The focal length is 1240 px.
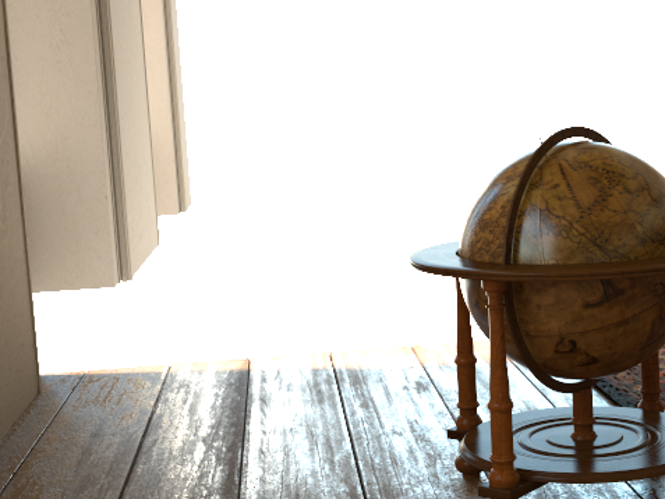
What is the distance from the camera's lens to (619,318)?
14.0 ft

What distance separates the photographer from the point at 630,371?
6.73 metres

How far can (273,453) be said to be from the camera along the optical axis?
569cm

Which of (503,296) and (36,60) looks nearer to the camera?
(503,296)

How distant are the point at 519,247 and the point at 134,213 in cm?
890

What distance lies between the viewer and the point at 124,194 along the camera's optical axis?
12020mm

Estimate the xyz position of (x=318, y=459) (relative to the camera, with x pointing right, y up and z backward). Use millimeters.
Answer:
(-60, -940, -5554)

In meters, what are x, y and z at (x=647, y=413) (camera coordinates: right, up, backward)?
(1.30, -0.68, -5.03)

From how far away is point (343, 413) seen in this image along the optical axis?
6.40 m

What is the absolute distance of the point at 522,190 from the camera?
4.36 m

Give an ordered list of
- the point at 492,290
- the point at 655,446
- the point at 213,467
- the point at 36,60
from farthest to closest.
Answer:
1. the point at 36,60
2. the point at 213,467
3. the point at 655,446
4. the point at 492,290

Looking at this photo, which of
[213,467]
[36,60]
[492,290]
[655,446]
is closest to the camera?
[492,290]

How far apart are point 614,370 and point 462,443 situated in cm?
69

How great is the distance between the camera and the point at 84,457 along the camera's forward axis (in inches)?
231

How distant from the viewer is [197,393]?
7.02 meters

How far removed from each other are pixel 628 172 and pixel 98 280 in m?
7.93

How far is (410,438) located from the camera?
5.81m

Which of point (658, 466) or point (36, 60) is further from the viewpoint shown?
point (36, 60)

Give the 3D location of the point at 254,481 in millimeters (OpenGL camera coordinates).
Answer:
(-329, -988, -5294)

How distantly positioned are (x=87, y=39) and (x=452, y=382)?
5.96m

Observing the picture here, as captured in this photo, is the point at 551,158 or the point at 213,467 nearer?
the point at 551,158

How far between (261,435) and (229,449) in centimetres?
25

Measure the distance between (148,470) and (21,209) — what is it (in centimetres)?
224
